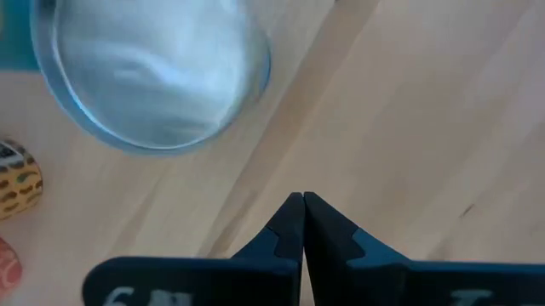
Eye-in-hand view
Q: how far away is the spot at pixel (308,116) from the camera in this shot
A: about 32.8 centimeters
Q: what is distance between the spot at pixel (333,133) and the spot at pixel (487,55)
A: about 18.7 centimeters
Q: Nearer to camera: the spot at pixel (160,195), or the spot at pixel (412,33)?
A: the spot at pixel (160,195)
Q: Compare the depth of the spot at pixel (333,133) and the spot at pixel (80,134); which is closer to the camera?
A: the spot at pixel (80,134)
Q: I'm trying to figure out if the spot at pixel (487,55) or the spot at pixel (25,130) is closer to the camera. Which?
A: the spot at pixel (25,130)
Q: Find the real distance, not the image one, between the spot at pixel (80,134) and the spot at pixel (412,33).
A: about 33.0 centimeters
